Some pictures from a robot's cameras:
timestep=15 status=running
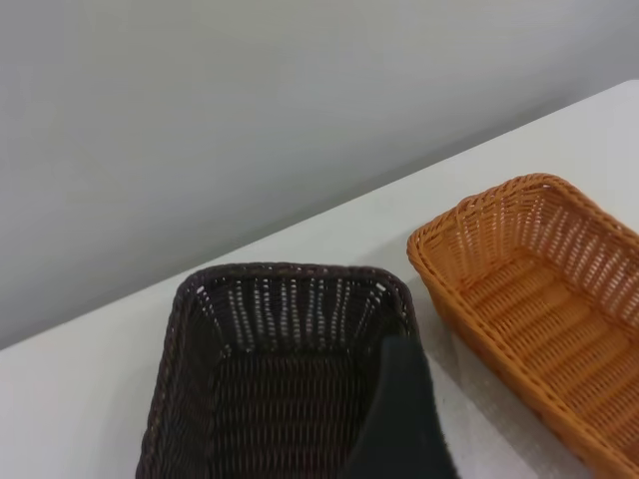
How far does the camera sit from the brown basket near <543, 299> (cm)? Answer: 62.9 centimetres
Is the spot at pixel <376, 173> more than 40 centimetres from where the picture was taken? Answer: yes
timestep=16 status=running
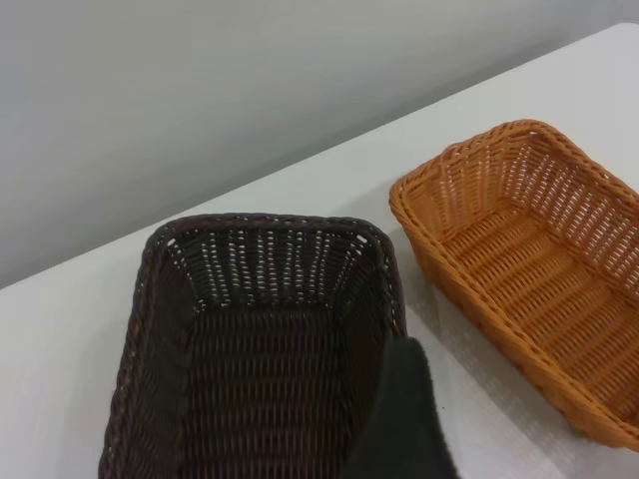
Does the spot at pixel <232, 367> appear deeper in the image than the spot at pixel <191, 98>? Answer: no
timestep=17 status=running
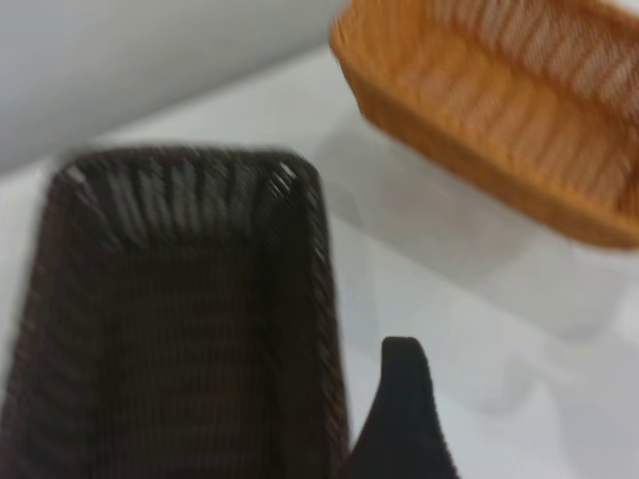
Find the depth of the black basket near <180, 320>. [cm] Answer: 48.7 centimetres
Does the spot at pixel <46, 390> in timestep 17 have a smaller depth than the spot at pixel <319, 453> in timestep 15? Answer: yes
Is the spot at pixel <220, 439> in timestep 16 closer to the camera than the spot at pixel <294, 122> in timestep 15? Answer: yes
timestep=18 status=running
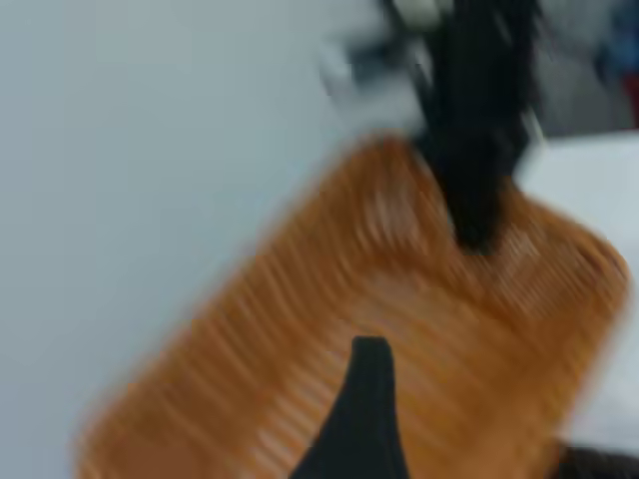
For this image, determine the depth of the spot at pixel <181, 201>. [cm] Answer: 72.0 centimetres
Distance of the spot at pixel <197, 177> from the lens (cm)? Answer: 74.0 centimetres
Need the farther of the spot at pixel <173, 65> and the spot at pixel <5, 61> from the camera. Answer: the spot at pixel <173, 65>
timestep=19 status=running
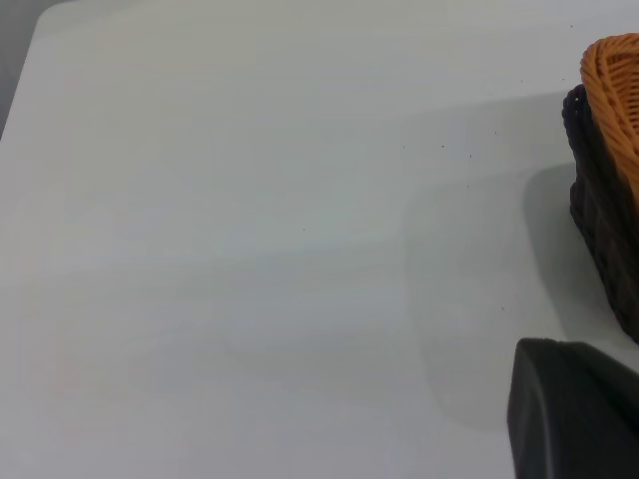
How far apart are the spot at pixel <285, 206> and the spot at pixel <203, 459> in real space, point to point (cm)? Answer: 20.6 centimetres
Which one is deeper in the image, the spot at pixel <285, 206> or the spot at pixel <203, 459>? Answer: the spot at pixel <285, 206>
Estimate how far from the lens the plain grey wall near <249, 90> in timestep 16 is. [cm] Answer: 65.1 centimetres
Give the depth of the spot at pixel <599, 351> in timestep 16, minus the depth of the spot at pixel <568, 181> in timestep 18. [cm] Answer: -24.1 centimetres
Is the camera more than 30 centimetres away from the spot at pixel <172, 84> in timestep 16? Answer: yes
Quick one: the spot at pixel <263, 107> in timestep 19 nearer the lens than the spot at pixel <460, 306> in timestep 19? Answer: no
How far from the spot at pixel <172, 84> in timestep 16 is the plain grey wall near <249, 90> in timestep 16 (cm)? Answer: 8.9 centimetres
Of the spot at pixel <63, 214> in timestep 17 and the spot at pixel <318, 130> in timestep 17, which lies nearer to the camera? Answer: the spot at pixel <63, 214> in timestep 17
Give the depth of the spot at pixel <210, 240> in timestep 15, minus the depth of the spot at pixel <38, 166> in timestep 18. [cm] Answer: 16.5 centimetres
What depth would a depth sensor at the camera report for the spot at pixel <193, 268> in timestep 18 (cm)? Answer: 73.9 centimetres
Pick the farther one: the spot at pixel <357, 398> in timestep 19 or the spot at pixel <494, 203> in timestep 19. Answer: the spot at pixel <494, 203> in timestep 19
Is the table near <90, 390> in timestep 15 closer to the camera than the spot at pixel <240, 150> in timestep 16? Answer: yes
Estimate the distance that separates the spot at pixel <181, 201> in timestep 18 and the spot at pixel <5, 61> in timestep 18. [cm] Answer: 23.9 centimetres
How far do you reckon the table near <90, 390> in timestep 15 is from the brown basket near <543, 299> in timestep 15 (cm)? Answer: 45.0 centimetres
